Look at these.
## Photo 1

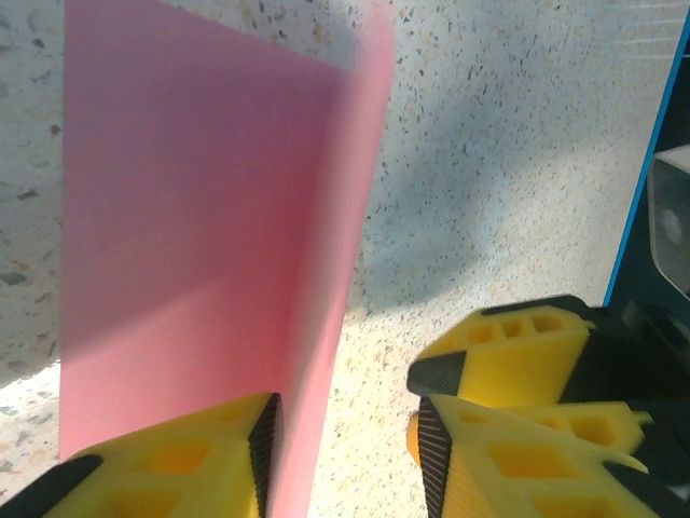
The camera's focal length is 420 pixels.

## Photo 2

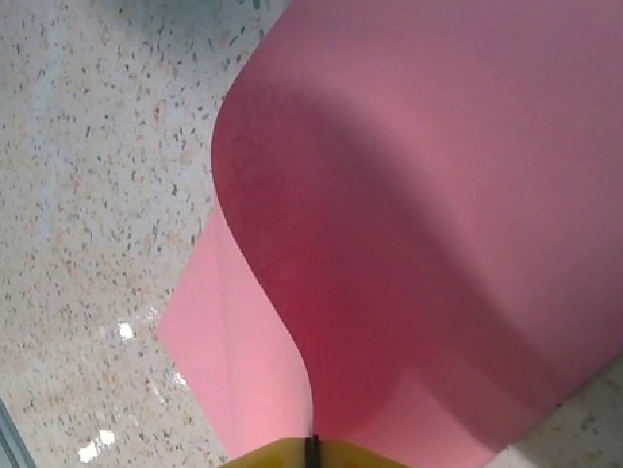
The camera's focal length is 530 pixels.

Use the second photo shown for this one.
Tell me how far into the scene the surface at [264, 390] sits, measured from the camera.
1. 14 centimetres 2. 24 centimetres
1

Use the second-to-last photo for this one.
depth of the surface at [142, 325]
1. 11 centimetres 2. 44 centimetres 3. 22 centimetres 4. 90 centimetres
1

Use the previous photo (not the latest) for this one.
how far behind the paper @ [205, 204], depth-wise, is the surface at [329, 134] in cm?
2 centimetres

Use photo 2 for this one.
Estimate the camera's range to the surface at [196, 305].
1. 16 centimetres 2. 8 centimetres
1

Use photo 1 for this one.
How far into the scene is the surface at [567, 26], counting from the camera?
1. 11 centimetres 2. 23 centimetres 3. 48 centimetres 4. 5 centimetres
2

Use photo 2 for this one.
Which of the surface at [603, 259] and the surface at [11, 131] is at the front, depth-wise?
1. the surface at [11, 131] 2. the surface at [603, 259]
2

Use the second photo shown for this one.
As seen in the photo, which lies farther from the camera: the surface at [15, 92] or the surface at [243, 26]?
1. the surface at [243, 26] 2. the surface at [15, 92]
2

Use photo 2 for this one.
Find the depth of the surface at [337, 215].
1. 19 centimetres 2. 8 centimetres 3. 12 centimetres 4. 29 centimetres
3

